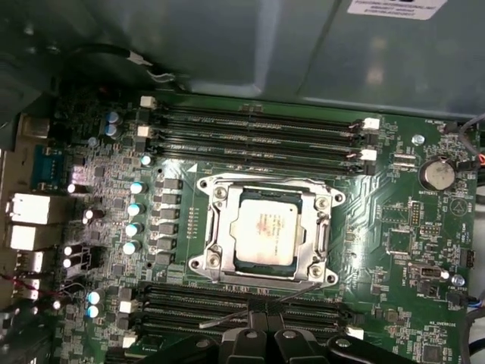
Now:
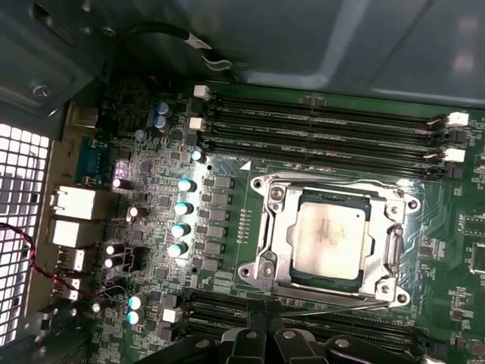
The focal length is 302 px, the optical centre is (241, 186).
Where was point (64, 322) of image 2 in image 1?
[27, 320]
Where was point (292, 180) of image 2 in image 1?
[233, 180]
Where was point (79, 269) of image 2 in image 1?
[39, 270]
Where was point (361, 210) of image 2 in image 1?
[293, 204]
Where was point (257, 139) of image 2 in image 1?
[201, 143]
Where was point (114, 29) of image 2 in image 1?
[58, 47]
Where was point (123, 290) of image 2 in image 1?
[82, 286]
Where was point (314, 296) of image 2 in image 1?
[256, 281]
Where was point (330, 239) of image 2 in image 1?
[267, 231]
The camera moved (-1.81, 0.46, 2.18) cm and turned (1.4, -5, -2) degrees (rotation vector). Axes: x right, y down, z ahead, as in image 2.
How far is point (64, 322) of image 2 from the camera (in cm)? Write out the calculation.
Match in image 1: (27, 320)
Lens distortion: small
With the camera's turn undone = (27, 320) rotated by (-1.4, 5, 2) degrees = (58, 314)
Shift in y = 314 - 322 = -8 px, too small to triangulate
Depth by eye ≈ 18.7 cm
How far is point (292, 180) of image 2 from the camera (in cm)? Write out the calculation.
Match in image 1: (233, 180)
Lens distortion: small
With the camera's turn undone = (233, 180) rotated by (-1.4, 5, 2) degrees = (259, 188)
Shift in x = 259 - 292 = -33 px
Pixels from centre = 259 - 241 = 18 px
Depth = (focal length × move right - pixels from centre × move ahead) / shift = (302 × (-1.81) - 18 × 2.18) / (-33) = (-546.62 - 39.24) / (-33) = -585.86 / (-33) = 17.8 cm
